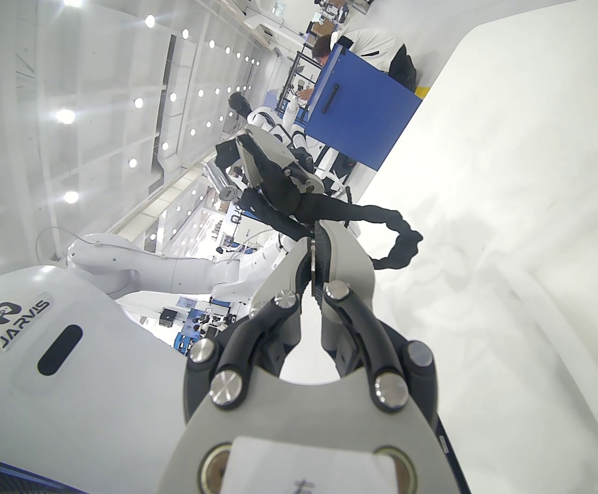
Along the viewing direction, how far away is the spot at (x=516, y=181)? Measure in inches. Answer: About 12.0 inches.
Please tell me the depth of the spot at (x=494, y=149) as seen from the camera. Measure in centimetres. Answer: About 35.3 centimetres.
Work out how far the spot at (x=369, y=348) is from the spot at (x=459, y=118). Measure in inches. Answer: About 22.0 inches.
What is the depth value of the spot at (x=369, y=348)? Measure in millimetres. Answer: About 72 millimetres.
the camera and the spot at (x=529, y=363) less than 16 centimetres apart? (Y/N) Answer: N.
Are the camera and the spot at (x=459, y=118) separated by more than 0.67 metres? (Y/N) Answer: N.
